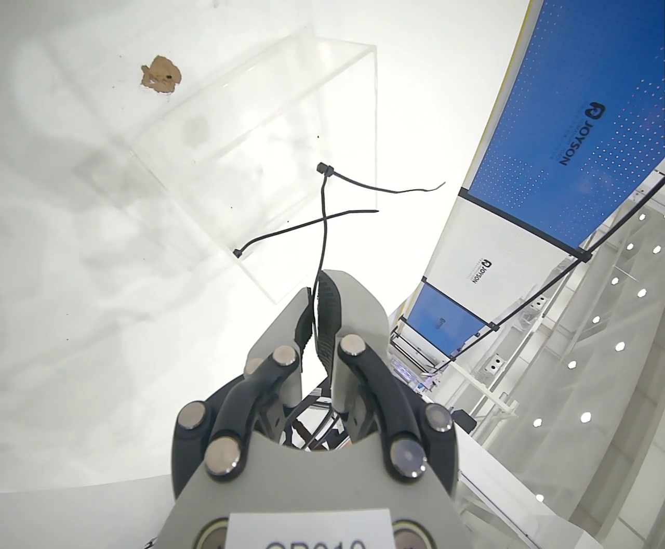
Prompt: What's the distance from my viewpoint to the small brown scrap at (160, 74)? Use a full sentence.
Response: The camera is separated from the small brown scrap at (160, 74) by 0.3 ft.

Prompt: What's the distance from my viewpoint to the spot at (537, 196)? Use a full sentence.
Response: The camera is separated from the spot at (537, 196) by 5.9 ft.

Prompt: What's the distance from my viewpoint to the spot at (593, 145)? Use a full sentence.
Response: The camera is separated from the spot at (593, 145) by 4.0 ft.

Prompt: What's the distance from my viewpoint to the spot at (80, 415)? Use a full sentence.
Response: The camera is separated from the spot at (80, 415) by 0.5 ft.

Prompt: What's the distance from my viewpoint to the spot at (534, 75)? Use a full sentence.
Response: The camera is separated from the spot at (534, 75) by 4.0 ft.

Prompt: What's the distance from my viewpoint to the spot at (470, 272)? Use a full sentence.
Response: The camera is separated from the spot at (470, 272) by 10.1 ft.

